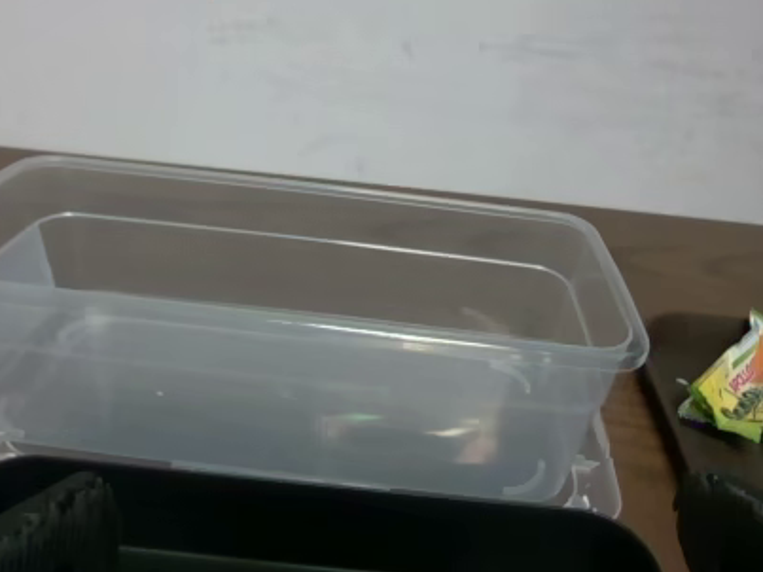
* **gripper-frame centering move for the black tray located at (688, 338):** 20.2cm to the right and 14.4cm down.
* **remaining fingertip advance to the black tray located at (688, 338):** 29.0cm.
